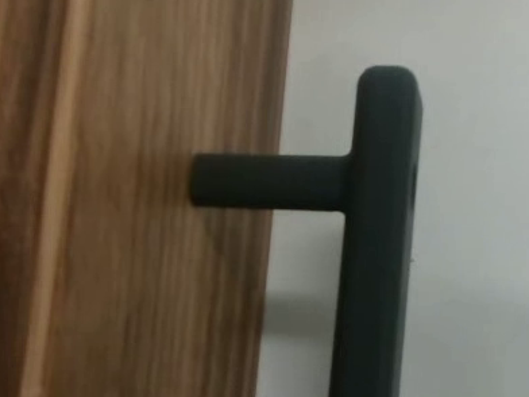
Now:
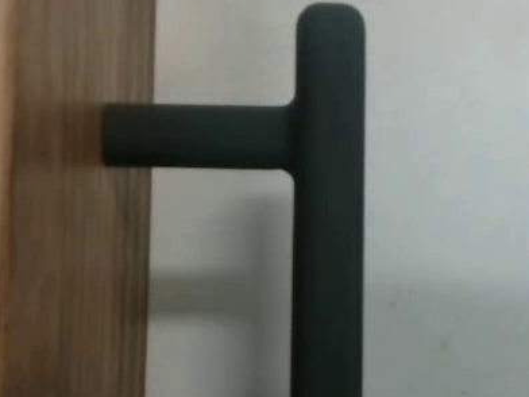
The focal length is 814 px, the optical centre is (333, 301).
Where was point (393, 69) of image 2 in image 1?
out of view
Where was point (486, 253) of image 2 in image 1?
out of view
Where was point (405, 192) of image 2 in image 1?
out of view
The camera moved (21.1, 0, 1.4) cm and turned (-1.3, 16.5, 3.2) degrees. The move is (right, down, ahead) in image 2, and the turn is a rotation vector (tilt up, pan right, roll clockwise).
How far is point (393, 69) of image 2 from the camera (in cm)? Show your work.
Match in image 1: out of view, so can't triangulate
Estimated depth: about 25.2 cm
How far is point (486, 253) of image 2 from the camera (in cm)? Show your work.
Match in image 1: out of view, so can't triangulate
Estimated depth: about 24.7 cm
